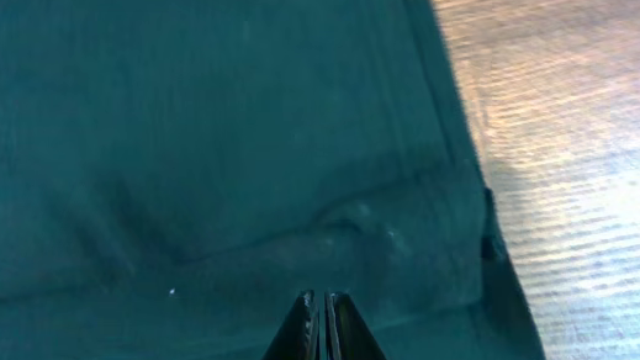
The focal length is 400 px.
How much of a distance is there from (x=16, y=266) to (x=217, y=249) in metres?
0.110

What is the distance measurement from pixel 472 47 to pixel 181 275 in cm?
16.2

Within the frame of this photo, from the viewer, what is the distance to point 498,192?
15.7 cm

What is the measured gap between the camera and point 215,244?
183mm

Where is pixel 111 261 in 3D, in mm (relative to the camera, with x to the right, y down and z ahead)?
(-99, 39, 194)

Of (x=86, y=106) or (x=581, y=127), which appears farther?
(x=86, y=106)

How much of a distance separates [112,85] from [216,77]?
0.183ft

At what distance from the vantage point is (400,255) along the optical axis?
0.163 metres

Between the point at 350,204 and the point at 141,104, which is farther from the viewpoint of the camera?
the point at 141,104

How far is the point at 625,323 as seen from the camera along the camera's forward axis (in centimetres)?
14.5

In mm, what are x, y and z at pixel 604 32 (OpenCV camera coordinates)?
(112, -58, 150)

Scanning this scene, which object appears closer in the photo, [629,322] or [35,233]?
[629,322]

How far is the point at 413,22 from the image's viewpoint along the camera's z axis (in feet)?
0.547

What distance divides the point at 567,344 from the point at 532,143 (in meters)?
0.077

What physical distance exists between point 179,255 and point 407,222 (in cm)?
10.4

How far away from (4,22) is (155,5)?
0.092 metres

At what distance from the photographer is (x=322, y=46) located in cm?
17.5

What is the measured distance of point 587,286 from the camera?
0.149 metres

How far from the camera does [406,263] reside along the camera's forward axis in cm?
16.3

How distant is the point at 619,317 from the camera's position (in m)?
0.146

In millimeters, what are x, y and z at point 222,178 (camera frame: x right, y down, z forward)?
(-44, -1, 184)
